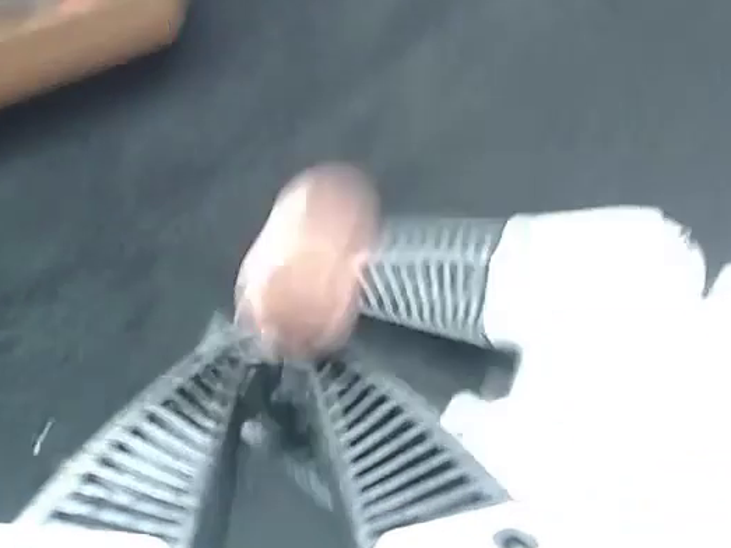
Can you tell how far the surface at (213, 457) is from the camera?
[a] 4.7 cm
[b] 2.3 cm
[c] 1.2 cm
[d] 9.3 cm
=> d
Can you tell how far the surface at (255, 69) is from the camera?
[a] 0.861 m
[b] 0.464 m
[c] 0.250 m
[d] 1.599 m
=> c
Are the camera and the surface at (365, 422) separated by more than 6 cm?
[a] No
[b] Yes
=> b
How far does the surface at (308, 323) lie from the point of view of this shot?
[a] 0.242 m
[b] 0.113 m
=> b
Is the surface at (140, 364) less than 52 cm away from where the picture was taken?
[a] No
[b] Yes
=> b
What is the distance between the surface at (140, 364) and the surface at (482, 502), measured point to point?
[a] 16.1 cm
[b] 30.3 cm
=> a
